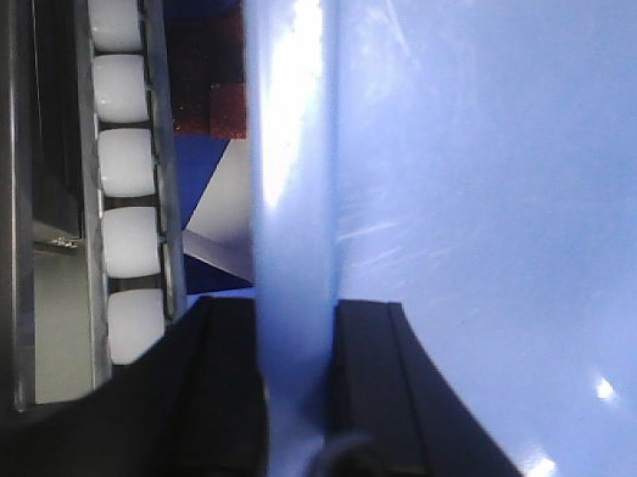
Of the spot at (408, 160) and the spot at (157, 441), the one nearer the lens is the spot at (157, 441).
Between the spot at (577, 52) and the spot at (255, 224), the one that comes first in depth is the spot at (255, 224).
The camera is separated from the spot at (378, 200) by 7.5 in.
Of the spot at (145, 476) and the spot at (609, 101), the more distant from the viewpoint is the spot at (609, 101).
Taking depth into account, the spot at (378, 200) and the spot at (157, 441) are 5.3 in apart.
